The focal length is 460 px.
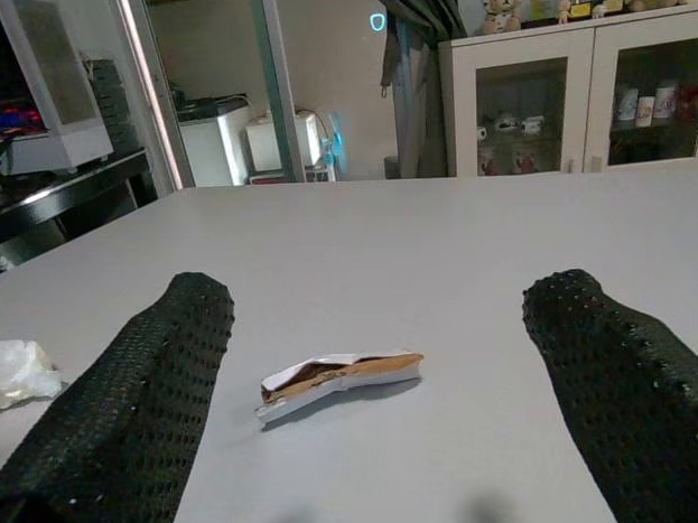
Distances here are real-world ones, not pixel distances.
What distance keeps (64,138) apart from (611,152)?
1525mm

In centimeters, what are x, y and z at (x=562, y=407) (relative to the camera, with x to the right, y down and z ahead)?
(4.3, 2.9, 9.2)

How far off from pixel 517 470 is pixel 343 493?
0.257 ft

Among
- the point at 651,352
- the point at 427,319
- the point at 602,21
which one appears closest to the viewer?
the point at 651,352

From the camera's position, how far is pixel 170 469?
2.82 inches

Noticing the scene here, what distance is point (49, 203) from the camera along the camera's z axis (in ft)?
3.595

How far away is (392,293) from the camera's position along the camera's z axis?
375 millimetres

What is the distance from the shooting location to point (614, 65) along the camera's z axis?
120.1 cm

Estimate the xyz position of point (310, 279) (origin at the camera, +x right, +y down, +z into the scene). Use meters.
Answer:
(-0.035, 0.016, 0.422)

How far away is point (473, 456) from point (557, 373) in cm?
14.1

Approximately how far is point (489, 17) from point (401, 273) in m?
1.338

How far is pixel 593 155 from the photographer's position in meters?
1.313

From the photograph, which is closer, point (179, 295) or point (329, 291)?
point (179, 295)

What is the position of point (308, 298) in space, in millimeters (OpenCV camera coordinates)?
(-34, 31, 387)

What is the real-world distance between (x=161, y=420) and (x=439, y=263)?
1.191ft

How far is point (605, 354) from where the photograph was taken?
77mm

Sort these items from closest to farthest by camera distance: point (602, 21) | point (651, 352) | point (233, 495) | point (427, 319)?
1. point (651, 352)
2. point (233, 495)
3. point (427, 319)
4. point (602, 21)

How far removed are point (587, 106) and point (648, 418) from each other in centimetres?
141.6

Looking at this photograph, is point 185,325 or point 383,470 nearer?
point 185,325

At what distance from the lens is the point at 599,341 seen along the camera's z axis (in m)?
0.078

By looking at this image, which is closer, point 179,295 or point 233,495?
point 179,295

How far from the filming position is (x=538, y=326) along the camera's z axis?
100mm

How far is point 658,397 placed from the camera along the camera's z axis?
0.065 metres
